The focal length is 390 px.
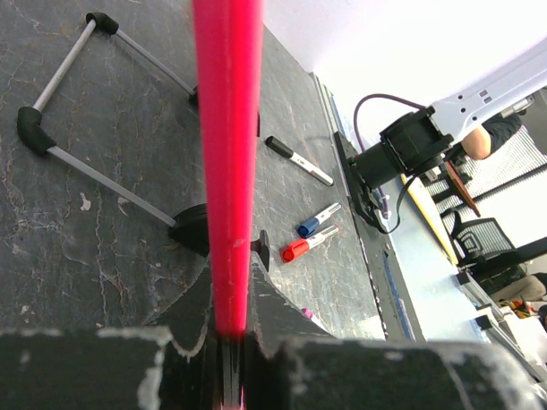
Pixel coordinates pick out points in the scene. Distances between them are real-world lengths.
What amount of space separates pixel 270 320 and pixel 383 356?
5.0 cm

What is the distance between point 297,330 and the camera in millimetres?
77

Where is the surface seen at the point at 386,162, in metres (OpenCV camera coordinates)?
(0.173, -0.066, 0.622)

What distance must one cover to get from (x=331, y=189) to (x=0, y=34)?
1.364 feet

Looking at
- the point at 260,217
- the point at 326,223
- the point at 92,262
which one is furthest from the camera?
the point at 326,223

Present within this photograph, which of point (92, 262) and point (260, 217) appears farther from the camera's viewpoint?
point (260, 217)

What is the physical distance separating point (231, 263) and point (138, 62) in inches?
11.40

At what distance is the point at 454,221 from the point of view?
359.0 cm

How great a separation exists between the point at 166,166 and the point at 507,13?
32.73 inches

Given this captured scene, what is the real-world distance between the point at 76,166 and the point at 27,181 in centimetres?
3.1

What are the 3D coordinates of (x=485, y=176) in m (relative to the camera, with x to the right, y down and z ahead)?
(2.073, -0.276, 4.006)

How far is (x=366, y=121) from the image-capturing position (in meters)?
0.975

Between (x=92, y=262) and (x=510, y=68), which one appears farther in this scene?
(x=510, y=68)

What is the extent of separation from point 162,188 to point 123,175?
1.21 inches

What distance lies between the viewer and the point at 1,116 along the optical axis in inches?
6.98

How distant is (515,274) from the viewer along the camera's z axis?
3475mm

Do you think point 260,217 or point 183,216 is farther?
point 260,217

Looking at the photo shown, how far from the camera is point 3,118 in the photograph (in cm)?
17.8

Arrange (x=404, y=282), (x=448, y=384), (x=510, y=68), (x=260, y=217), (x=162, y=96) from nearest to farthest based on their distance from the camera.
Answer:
1. (x=448, y=384)
2. (x=162, y=96)
3. (x=260, y=217)
4. (x=510, y=68)
5. (x=404, y=282)

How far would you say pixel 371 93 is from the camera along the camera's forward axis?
91.1 centimetres

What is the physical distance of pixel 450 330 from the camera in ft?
2.193

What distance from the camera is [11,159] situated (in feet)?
0.560

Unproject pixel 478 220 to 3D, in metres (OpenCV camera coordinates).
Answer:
(1.766, 0.137, 3.523)
